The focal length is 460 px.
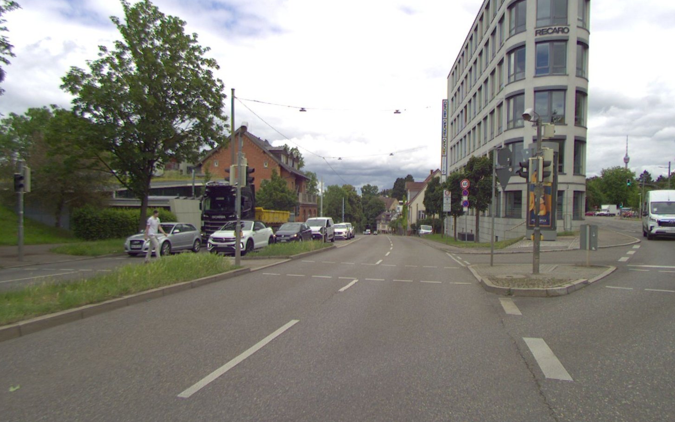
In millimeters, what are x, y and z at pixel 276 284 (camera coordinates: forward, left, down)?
(10025, 1323, 1543)

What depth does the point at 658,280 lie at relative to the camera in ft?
33.8

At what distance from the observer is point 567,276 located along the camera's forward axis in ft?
33.6

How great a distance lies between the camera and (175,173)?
48.7 m

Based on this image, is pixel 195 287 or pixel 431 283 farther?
pixel 431 283

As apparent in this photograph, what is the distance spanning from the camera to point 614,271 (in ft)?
39.8

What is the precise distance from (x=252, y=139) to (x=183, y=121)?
34.7 meters

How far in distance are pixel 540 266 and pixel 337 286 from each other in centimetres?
717

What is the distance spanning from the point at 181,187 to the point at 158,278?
41.4 metres

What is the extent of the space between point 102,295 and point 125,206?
84.3ft

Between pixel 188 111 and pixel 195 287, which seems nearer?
pixel 195 287

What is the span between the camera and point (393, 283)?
10506mm

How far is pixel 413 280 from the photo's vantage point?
10978 mm

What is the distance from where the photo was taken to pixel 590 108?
3433cm

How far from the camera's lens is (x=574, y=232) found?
26.7 meters

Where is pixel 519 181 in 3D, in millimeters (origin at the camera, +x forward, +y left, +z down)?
(34051, -13394, -2109)

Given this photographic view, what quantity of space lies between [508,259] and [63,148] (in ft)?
82.4

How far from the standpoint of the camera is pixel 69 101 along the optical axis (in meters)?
21.6

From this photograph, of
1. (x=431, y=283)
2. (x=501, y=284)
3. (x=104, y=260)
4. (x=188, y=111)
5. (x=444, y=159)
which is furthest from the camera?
(x=444, y=159)

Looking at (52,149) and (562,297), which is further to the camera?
(52,149)

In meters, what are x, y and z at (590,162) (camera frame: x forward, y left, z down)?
(34.43, -18.79, -3.47)

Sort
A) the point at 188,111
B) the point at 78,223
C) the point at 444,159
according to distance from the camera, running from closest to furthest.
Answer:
the point at 188,111
the point at 78,223
the point at 444,159

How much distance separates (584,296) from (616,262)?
23.9ft
